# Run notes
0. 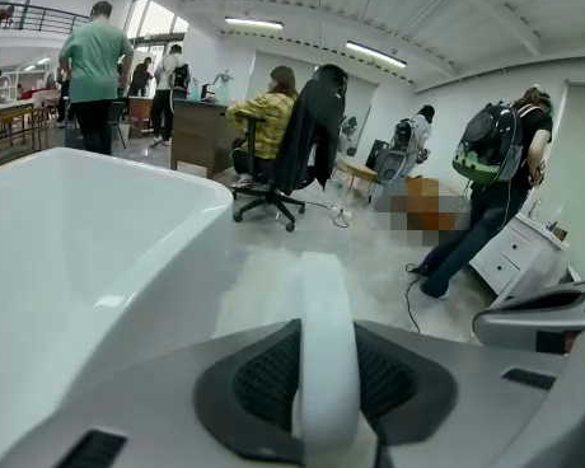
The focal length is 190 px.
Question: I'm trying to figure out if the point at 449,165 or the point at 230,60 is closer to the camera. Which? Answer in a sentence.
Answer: Comparing how far the point at 449,165 and the point at 230,60 are from the camera, the nearer is the point at 449,165.

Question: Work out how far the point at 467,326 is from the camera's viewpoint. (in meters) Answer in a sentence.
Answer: The estimated depth of the point at 467,326 from the camera is 0.86 meters.

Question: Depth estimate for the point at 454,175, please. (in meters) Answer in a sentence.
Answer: Measured from the camera, the point at 454,175 is 2.20 meters away.

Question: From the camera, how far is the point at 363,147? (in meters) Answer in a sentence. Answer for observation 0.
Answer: The camera is separated from the point at 363,147 by 4.29 meters.

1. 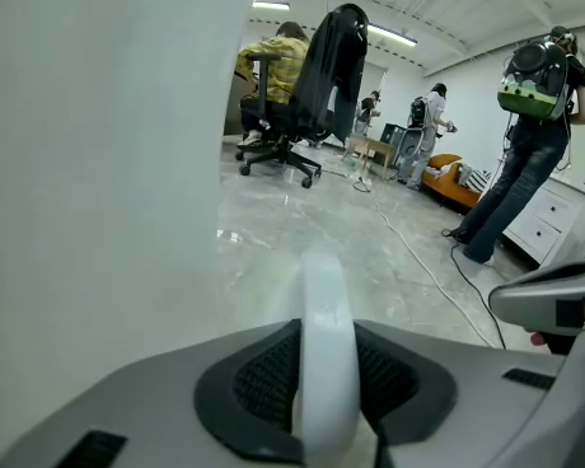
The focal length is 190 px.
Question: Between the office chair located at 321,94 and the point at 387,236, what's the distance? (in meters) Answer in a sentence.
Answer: Between the office chair located at 321,94 and the point at 387,236, the distance is 0.79 meters.

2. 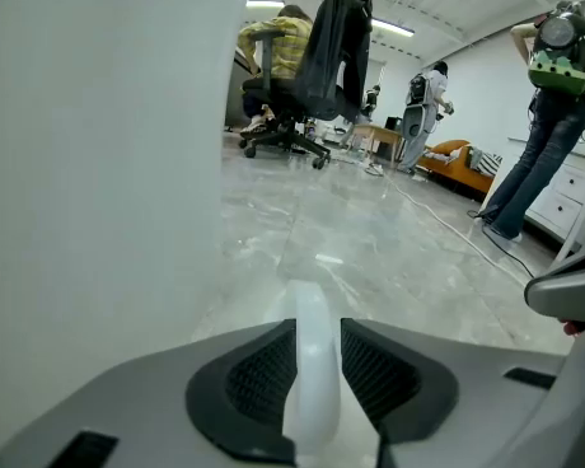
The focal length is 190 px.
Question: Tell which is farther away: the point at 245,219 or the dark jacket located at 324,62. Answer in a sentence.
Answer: As for the point at 245,219 and the dark jacket located at 324,62, the farther away is the dark jacket located at 324,62.

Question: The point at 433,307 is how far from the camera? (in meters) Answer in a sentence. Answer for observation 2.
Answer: From where the picture was taken, the point at 433,307 is about 0.24 meters away.

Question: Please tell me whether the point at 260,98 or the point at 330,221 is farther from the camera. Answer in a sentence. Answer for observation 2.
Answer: Between the point at 260,98 and the point at 330,221, the more distant from the lens is the point at 260,98.

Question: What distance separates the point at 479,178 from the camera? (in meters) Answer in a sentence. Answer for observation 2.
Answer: From the look of it, the point at 479,178 is 1.44 meters from the camera.

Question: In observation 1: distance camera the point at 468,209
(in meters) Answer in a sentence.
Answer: The z-distance from the camera to the point at 468,209 is 1.70 meters.

